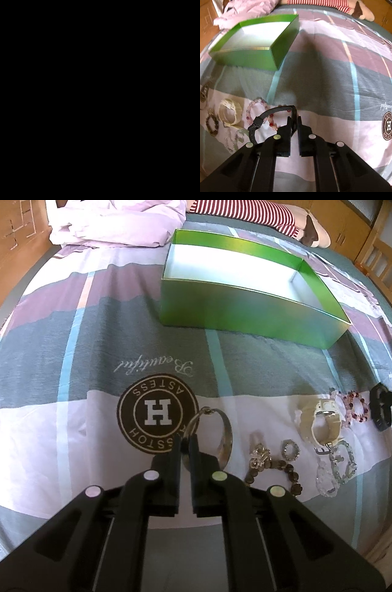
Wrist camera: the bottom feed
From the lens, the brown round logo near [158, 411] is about 18.3 cm away.
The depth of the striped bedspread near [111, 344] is 20.2 cm.
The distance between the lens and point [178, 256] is 29.1 cm.
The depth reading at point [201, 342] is 22.3 cm.
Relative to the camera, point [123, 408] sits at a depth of 17.7 cm.
